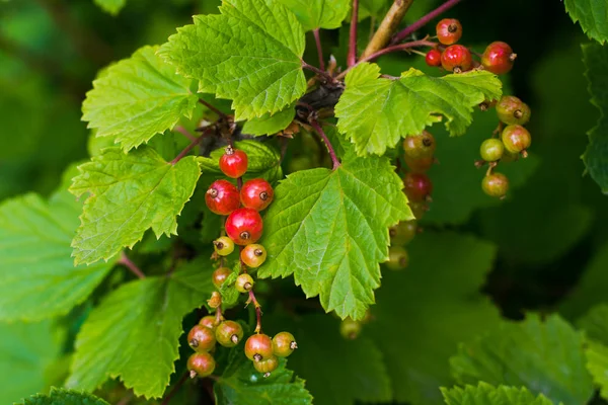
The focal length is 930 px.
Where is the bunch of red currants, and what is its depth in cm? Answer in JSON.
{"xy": [250, 257], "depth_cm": 23.2}
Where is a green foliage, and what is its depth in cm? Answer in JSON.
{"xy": [406, 105], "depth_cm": 22.6}
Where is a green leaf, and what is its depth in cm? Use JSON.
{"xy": [335, 231], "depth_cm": 23.6}
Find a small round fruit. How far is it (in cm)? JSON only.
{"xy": [244, 226], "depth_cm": 23.2}
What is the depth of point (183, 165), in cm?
24.3
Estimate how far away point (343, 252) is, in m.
0.23
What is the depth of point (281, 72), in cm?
24.2
